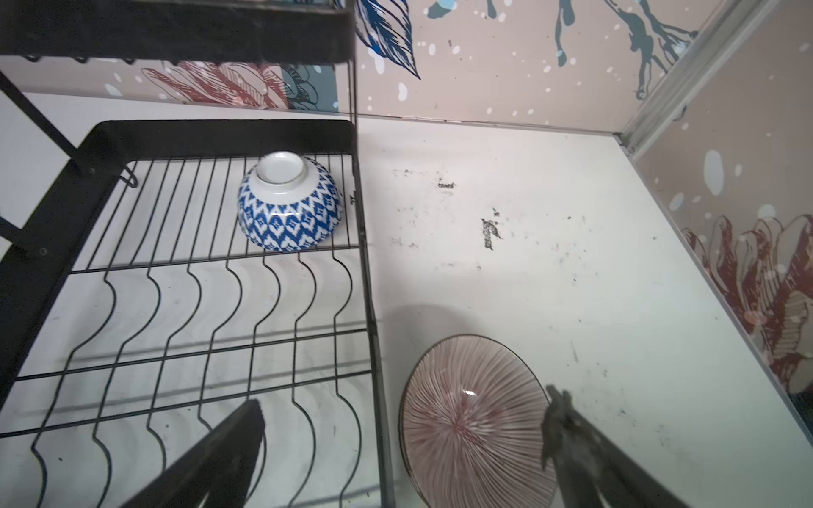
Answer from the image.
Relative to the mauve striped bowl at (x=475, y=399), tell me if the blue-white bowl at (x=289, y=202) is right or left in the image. left
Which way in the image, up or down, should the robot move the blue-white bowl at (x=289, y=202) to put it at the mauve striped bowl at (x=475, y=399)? down
